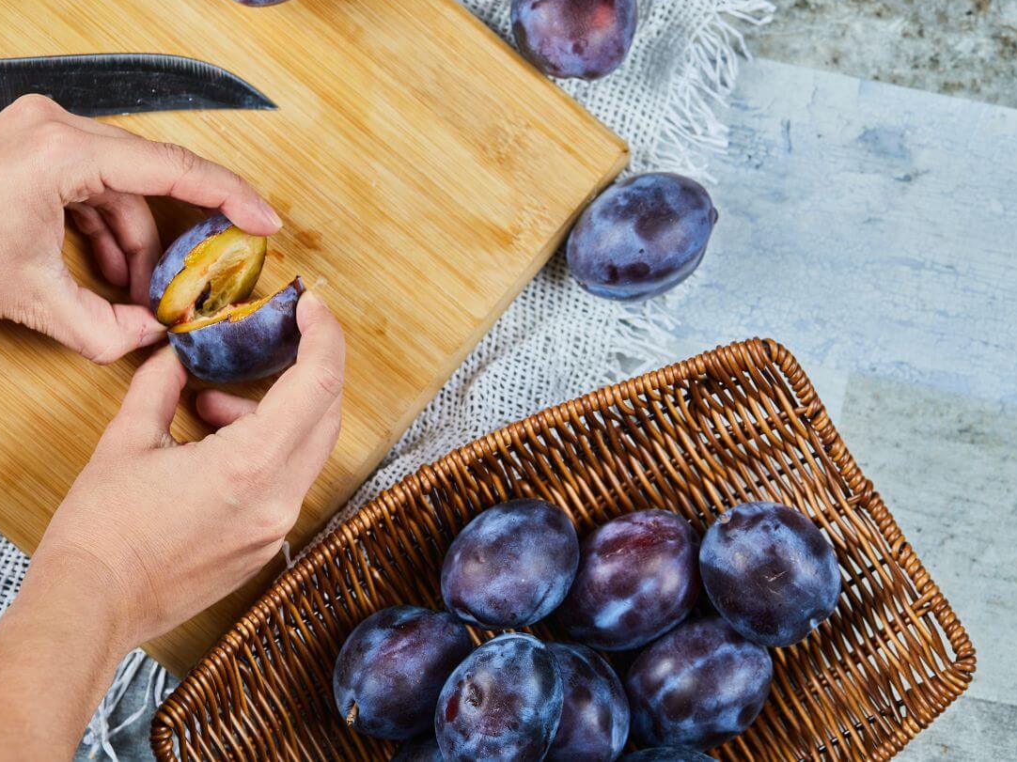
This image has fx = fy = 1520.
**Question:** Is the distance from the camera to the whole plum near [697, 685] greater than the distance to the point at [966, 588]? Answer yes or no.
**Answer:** No.

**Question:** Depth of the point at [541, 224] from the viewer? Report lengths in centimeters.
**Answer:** It's 64.1 centimeters away.

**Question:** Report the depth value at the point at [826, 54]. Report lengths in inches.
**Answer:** Roughly 27.8 inches.

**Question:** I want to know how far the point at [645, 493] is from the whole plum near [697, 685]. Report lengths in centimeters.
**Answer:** roughly 7.7 centimeters

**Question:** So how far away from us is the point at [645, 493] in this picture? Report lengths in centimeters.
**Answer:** The camera is 59.1 centimeters from the point at [645, 493].

